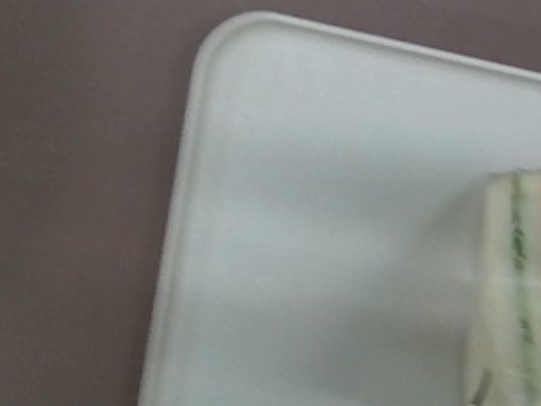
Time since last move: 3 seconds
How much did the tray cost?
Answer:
Can't tell from the photo.
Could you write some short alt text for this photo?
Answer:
A pale tray with rounded corners on a brown surface, with a cream item with a green stripe at the right edge.
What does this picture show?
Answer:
It shows the corner of a whitish tray on a plain brown surface, with a pale, green-striped object partly in view on the right.
whether the spot at pixel (14, 345) is farther from the viewer than the sandwich at (536, 313)
Answer:
yes
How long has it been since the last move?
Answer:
It has been 3 seconds since the last move.
